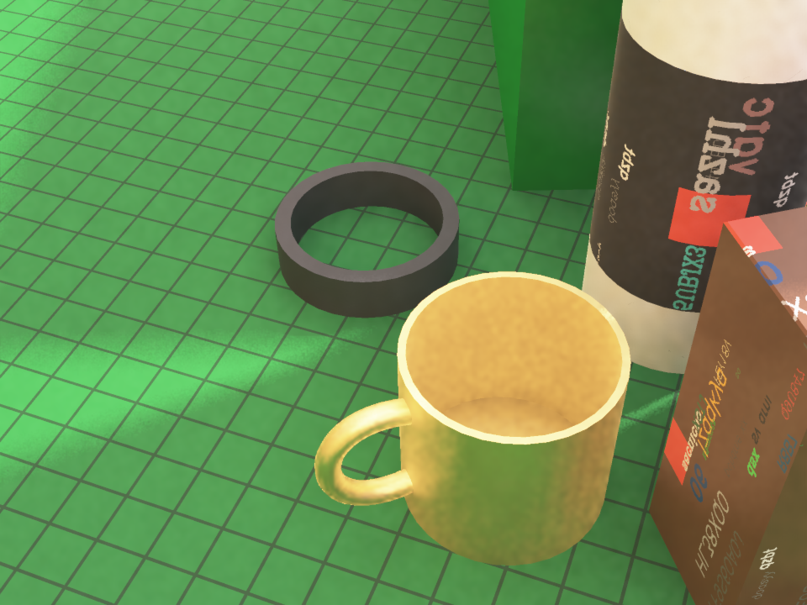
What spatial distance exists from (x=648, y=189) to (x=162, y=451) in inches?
9.13

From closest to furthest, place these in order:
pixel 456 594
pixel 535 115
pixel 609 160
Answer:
pixel 456 594 → pixel 609 160 → pixel 535 115

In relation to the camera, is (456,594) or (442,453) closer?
(442,453)

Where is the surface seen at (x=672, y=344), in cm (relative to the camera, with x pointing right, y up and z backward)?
(11.9, -1.8, -46.8)

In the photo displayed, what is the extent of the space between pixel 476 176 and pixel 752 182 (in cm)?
20.6

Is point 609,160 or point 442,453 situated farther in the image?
point 609,160

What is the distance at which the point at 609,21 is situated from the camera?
503 mm

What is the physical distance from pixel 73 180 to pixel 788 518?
42.3cm

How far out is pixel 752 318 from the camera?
31.3 cm

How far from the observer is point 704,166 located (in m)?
0.400

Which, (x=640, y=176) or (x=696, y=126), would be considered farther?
(x=640, y=176)

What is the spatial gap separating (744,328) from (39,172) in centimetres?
42.2

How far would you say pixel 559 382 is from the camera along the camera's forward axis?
448 millimetres

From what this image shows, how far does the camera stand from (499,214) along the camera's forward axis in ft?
1.843

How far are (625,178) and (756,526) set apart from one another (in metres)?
0.155

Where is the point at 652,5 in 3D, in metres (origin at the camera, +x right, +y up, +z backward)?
(0.089, 0.106, -0.375)

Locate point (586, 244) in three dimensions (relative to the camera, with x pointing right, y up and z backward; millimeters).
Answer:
(94, 30, -544)

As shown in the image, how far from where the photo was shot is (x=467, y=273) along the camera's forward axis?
1.740ft

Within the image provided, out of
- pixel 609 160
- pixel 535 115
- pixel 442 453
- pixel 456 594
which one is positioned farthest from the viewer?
pixel 535 115

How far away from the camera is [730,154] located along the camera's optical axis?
0.393 m

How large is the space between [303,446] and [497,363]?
0.091m

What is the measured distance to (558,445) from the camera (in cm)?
36.2

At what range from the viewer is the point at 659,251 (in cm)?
43.6
